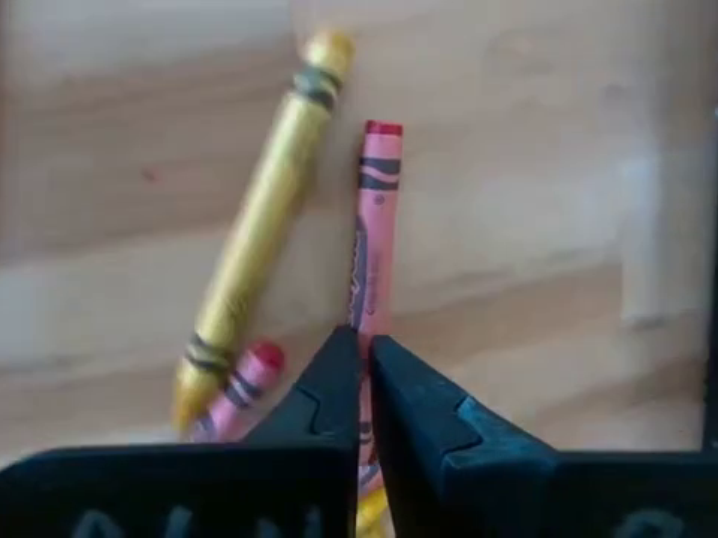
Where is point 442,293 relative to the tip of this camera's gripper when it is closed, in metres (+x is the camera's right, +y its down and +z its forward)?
(0.016, -0.013, 0.008)

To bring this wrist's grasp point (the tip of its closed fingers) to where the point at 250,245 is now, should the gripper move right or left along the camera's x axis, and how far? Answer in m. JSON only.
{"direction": "left", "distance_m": 0.027}

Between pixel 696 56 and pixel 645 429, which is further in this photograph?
pixel 645 429

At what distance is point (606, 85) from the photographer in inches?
4.45

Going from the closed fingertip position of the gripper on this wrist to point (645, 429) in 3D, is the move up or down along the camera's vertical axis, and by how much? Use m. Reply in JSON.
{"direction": "down", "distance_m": 0.027}

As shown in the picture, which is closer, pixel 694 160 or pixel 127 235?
pixel 127 235

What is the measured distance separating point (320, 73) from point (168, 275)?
5.3cm

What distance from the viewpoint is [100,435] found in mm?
109

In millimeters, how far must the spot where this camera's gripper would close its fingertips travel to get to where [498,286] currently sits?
35

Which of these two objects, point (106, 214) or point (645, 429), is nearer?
point (106, 214)

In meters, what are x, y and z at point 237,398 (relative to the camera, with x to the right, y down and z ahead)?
(-0.028, 0.030, 0.109)

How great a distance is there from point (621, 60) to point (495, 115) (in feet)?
0.104

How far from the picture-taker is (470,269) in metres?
0.118

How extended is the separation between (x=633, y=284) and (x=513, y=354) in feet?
0.117

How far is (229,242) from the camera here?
4.10 inches

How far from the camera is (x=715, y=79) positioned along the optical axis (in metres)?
0.118

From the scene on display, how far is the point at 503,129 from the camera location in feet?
0.362

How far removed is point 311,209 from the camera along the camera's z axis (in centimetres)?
10.6

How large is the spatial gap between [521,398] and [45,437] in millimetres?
118

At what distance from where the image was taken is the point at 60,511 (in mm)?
35

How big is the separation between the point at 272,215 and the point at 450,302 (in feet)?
0.157

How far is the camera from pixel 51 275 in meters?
0.098

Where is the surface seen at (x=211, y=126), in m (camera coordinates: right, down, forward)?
(-0.030, -0.029, 0.097)

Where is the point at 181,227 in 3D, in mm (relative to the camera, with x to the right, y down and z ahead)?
(-38, -9, 101)

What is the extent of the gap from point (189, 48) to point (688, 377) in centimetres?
15.3
